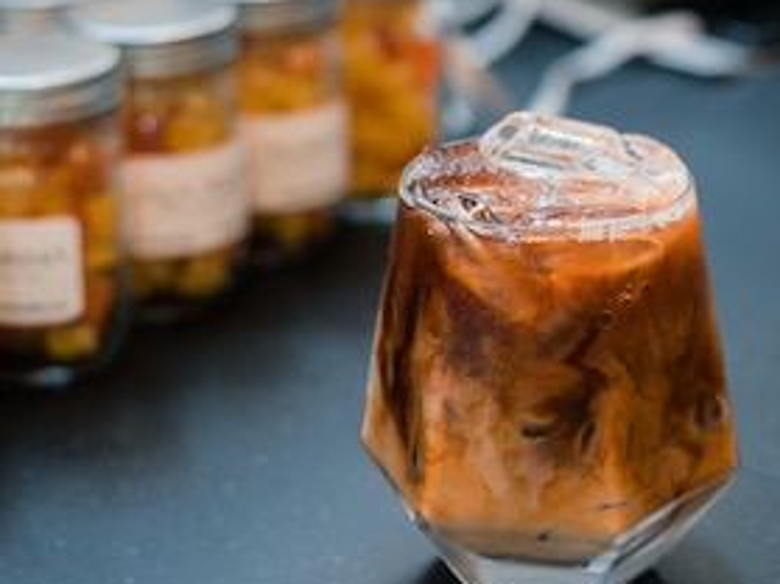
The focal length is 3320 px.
Please determine whether the glass jar at pixel column 177, row 146 is closer to the camera than the faceted glass tumbler. Yes or no? no
Estimate how far from the lens the jar white label at pixel column 185, row 202 is. Somewhere near 100.7 centimeters.
Depth-wise, the spot at pixel column 658, row 244 or the jar metal lid at pixel column 160, row 32: which comes first? The spot at pixel column 658, row 244.
